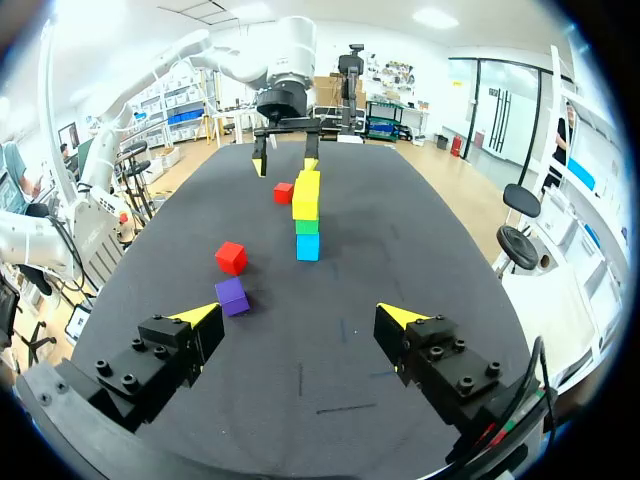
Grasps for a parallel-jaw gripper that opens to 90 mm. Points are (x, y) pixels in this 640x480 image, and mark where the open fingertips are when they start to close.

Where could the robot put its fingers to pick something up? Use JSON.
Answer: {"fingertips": [[221, 277], [246, 251]]}

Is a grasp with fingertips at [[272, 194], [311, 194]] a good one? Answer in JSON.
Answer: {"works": false, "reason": "finger_hits_object"}

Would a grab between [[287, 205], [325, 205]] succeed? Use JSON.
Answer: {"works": true}

